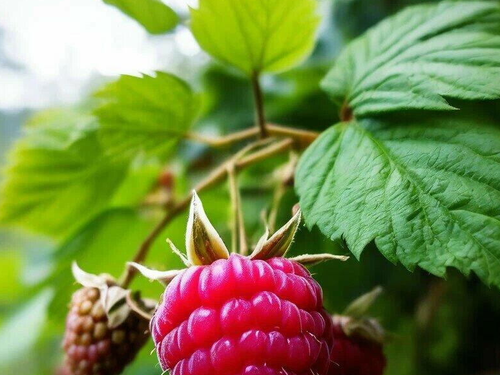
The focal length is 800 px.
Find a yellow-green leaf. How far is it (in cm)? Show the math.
Location: (257, 17)
Edges: (191, 22), (315, 11)
Size in the image = √((315 - 191)² + (22 - 11)²) = 124 px
Physical size ≈ 1.8 cm
Distance from the camera = focal length · physical size / size in the image = 800 · 1.8 / 124 = 11.6 cm
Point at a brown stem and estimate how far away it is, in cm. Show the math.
Location: (201, 186)
Edges: (119, 280), (289, 138)
Size in the image = √((289 - 119)² + (280 - 138)²) = 222 px
Physical size ≈ 3.3 cm
Distance from the camera = focal length · physical size / size in the image = 800 · 3.3 / 222 = 11.9 cm
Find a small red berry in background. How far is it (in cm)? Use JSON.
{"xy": [351, 369], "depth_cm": 10.6}
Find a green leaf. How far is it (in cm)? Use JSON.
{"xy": [429, 200], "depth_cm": 9.2}
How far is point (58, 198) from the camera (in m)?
0.132
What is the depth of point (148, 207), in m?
0.154
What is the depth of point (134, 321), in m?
0.109
